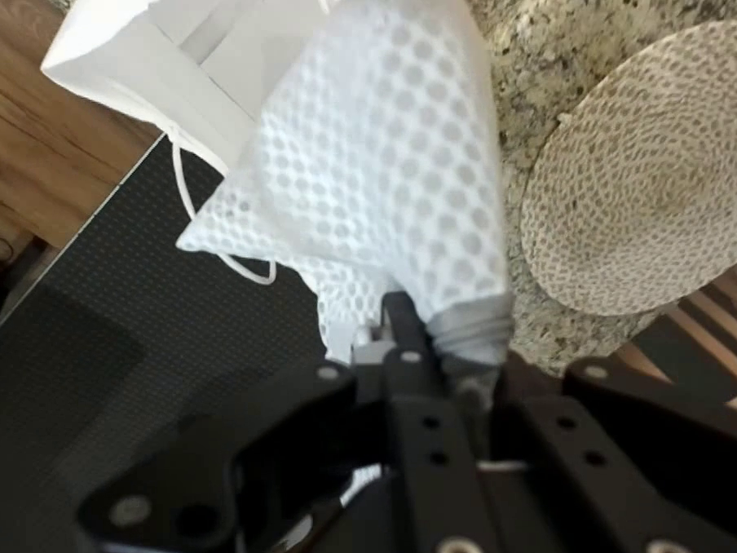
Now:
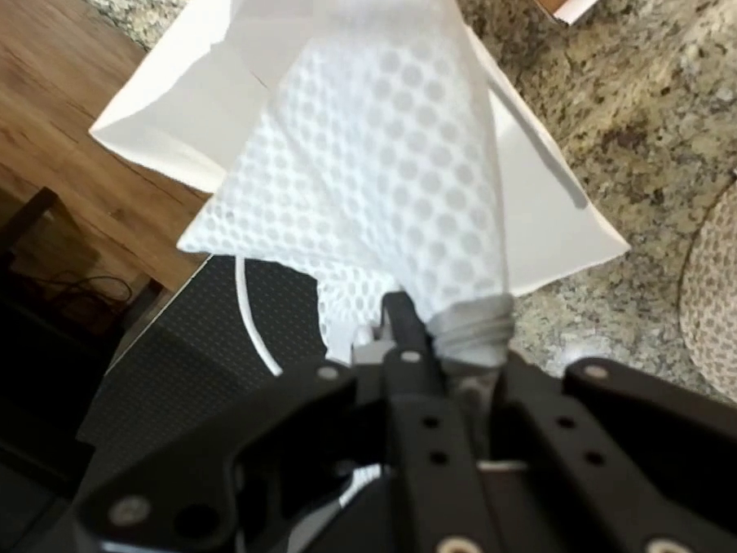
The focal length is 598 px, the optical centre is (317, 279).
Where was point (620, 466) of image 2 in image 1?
on the gripper
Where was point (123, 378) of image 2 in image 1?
[8, 340]
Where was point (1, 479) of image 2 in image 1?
out of view
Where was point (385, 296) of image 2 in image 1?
moved
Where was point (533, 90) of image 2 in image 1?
hidden
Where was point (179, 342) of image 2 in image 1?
[68, 300]
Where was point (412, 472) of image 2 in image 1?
on the gripper
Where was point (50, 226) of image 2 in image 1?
out of view
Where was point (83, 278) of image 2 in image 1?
out of view
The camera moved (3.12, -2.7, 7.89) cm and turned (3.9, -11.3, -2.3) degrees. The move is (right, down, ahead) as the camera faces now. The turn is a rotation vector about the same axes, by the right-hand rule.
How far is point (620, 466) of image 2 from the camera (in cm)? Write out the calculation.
Match in image 1: it moves with the camera, so can't triangulate
Estimated depth ≈ 8.8 cm
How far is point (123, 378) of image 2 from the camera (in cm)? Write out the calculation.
Match in image 1: (8, 340)
Lens distortion: small
Without the rotation = (8, 340) rotated by (-3.9, 11.3, 2.3) degrees = (141, 366)
Parallax in x = 141 − 123 = 18 px
Pixels from centre = 141 − 317 = -176 px
Depth = (focal length × move right − pixels from centre × move ahead) / parallax = (598 × 3.12 − (-176) × 7.89) / 18 = (1865.76 − (-1388.64)) / 18 = 3254.4 / 18 = 180.8 cm
